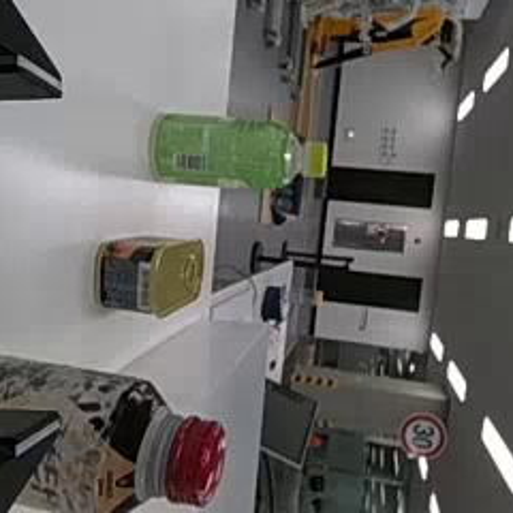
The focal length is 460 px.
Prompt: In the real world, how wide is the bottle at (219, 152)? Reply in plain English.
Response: Roughly 6 cm.

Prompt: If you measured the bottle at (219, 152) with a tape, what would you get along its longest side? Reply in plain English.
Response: About 15 cm, I think.

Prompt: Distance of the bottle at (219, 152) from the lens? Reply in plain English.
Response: Roughly 39 cm from the viewpoint.

